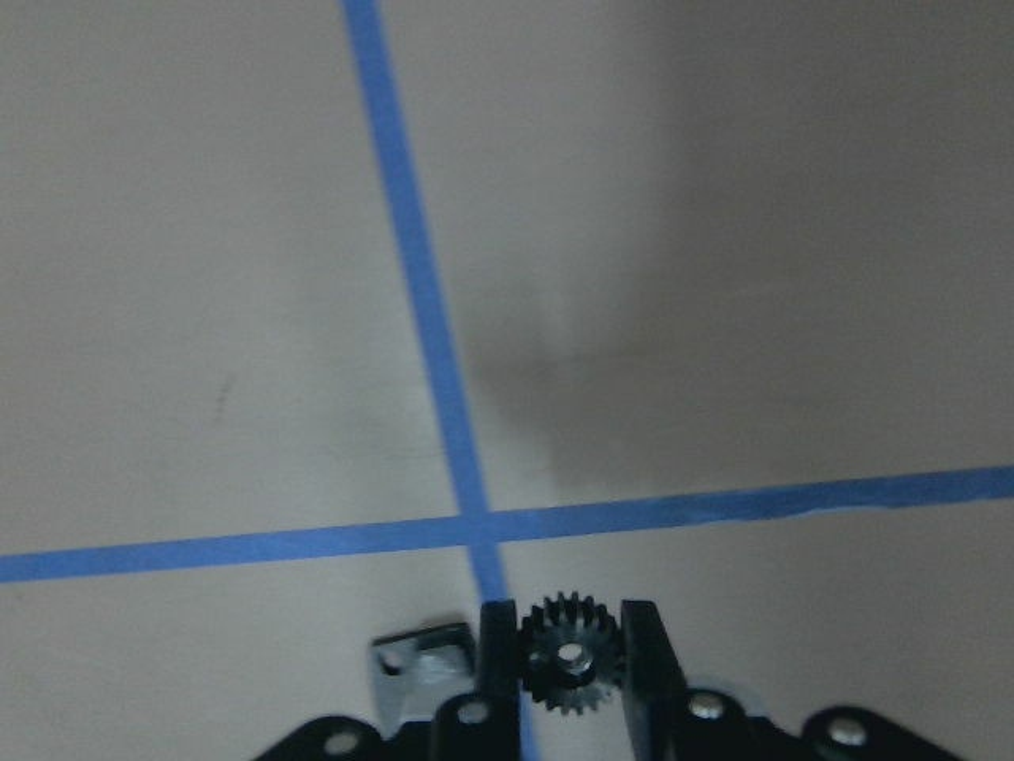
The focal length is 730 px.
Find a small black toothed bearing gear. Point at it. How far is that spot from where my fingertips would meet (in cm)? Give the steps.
Where the fingertips would meet: pixel (568, 647), depth ~ 16.0 cm
Small black toothed bearing gear: pixel (572, 642), depth ~ 14.3 cm
Ahead = object depth - fingertip depth = 14.3 - 16.0 = -1.7 cm
Right of the fingertips ~ 0.0 cm
Down from the fingertips ~ -0.7 cm
Straight-line distance = sqrt(ahead**2 + right**2 + down**2) = sqrt((-1.7)**2 + 0.0**2 + (-0.7)**2) = 1.8 cm
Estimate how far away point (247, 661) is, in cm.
24.7
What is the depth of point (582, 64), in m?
0.197
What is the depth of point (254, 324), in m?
0.222
